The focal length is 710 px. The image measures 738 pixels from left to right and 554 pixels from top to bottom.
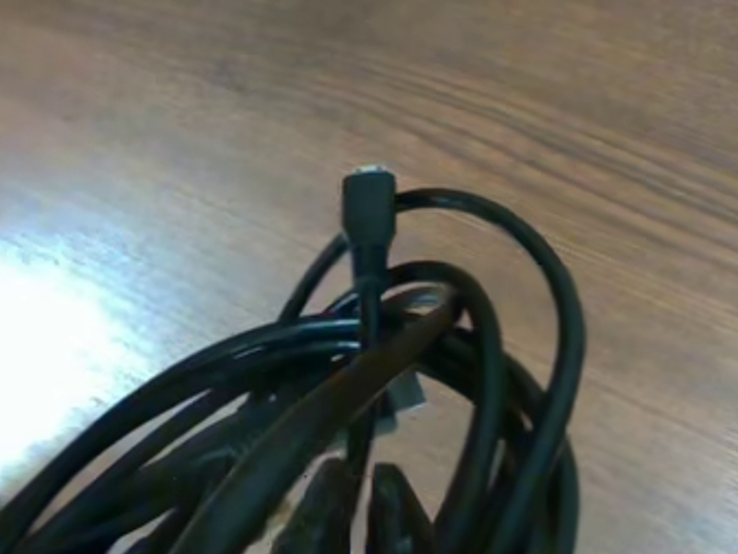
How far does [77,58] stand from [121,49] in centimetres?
3.2

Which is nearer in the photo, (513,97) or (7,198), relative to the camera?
(513,97)

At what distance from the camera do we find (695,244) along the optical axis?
11.90 inches

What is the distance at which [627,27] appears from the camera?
0.998 ft

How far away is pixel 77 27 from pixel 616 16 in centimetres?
30.1

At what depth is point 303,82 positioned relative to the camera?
14.22 inches

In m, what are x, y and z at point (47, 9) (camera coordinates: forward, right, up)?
(0.417, -0.194, 0.161)

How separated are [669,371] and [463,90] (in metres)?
0.16

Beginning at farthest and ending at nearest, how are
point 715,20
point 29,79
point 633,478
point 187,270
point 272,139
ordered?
point 29,79 → point 187,270 → point 272,139 → point 633,478 → point 715,20

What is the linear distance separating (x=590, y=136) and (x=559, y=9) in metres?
0.06

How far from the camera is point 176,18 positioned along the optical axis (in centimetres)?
38.5

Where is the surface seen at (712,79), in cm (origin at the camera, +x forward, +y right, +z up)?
(29.4, 14.5, 8.3)

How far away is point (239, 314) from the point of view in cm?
38.6

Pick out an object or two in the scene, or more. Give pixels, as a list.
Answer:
- small plug (369, 198)
- cables (517, 338)

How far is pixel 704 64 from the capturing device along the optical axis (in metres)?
0.29

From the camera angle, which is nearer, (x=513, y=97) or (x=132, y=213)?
(x=513, y=97)

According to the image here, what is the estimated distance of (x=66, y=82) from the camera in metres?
0.42

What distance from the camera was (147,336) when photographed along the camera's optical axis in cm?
40.9
